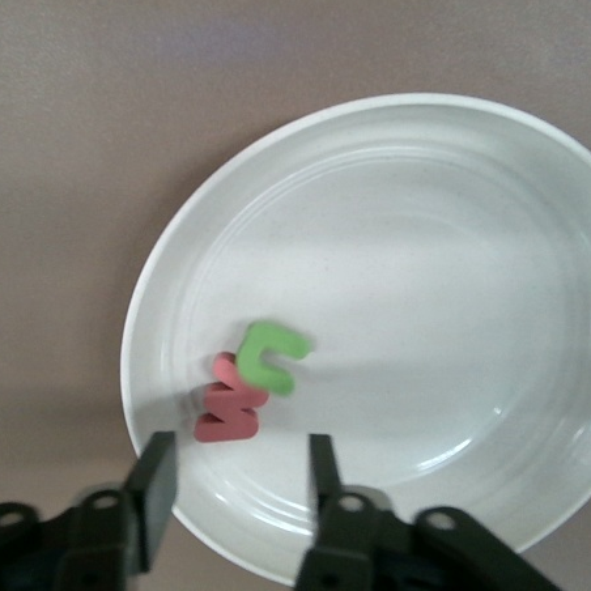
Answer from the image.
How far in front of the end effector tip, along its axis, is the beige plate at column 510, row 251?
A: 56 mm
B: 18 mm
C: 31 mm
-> C
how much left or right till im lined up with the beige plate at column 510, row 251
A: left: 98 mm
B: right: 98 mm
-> B
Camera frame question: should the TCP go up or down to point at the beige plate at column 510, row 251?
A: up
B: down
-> A
